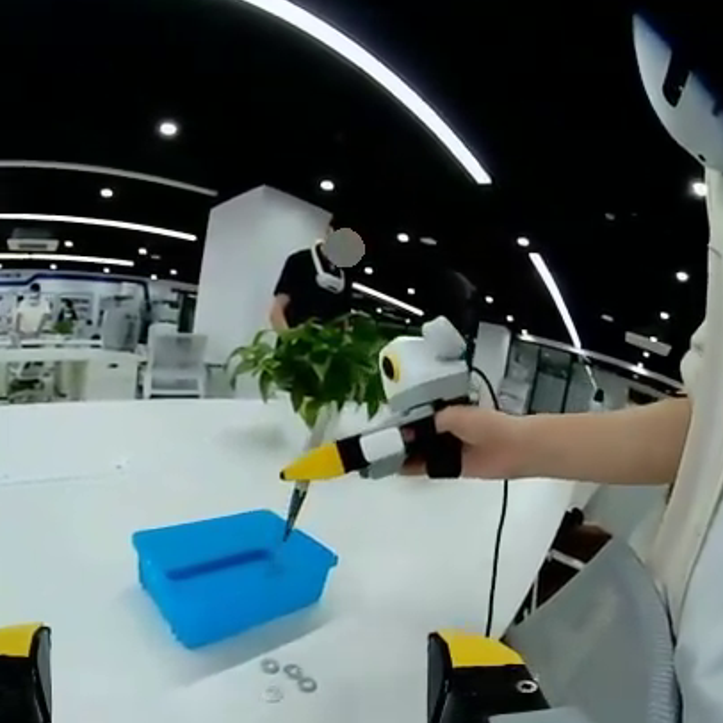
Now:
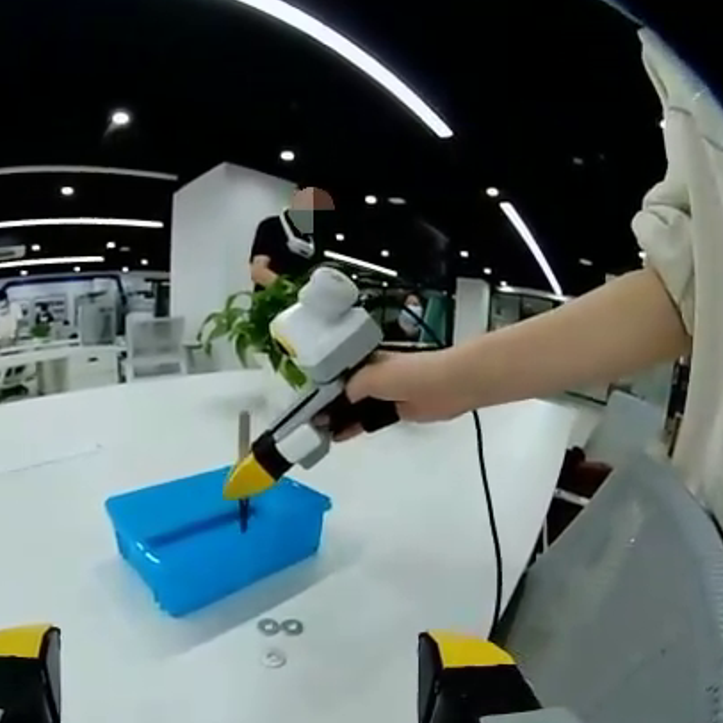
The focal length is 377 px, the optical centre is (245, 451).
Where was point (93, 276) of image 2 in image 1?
[121, 280]
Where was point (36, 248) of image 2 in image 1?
[69, 244]
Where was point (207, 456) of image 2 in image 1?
[229, 494]
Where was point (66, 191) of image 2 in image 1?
[105, 193]
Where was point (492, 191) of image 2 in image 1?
[522, 241]
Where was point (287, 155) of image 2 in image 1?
[327, 185]
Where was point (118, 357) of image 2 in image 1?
[138, 366]
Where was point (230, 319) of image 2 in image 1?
[257, 355]
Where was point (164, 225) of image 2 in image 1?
[198, 239]
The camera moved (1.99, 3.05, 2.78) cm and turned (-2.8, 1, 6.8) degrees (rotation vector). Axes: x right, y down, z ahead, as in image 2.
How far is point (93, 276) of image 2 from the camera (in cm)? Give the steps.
In image 1: (121, 280)
Lens distortion: too large to triangulate
Estimated depth ~ 480.7 cm
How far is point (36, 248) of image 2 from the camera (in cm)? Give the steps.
In image 1: (69, 244)
Lens distortion: too large to triangulate
Estimated depth ~ 431.5 cm
